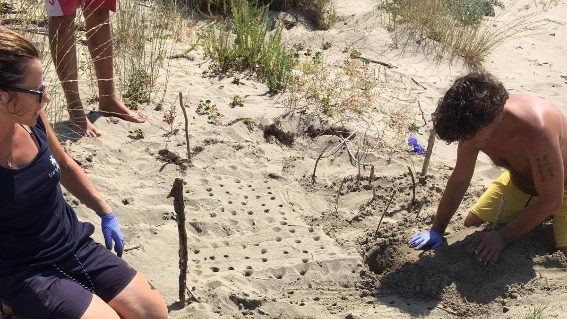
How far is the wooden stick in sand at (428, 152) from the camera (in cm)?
410.5
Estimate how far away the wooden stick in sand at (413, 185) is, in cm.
382.6
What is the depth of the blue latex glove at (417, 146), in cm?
468.0
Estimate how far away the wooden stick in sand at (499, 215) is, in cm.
327.8
